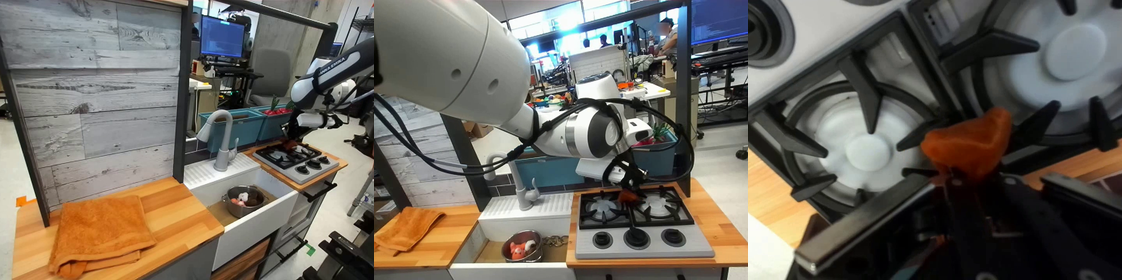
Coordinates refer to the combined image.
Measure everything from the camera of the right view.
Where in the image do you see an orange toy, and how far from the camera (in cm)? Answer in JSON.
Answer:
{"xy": [972, 144], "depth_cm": 13.1}

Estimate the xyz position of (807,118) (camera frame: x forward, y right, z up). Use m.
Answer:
(0.180, -0.081, 0.014)

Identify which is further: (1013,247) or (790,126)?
(790,126)

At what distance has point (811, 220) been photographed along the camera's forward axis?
0.247 meters

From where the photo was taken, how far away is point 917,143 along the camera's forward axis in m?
0.178

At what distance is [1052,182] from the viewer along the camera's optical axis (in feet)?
0.419

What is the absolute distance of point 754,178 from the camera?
230mm

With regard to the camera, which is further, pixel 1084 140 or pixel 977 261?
pixel 1084 140

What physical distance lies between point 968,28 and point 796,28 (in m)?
0.093

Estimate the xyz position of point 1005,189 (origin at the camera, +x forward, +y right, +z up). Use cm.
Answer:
(11.9, 2.9, -2.0)

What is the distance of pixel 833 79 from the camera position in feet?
0.549

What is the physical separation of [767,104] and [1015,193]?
15.1cm

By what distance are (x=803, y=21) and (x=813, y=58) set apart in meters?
0.020

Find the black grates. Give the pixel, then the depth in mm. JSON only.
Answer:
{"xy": [861, 93], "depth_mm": 157}

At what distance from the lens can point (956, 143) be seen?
0.435 ft

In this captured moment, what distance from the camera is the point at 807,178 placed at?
0.662 ft

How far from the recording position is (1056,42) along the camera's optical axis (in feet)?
0.498

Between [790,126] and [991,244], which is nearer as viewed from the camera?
[991,244]

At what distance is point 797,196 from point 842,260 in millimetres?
136
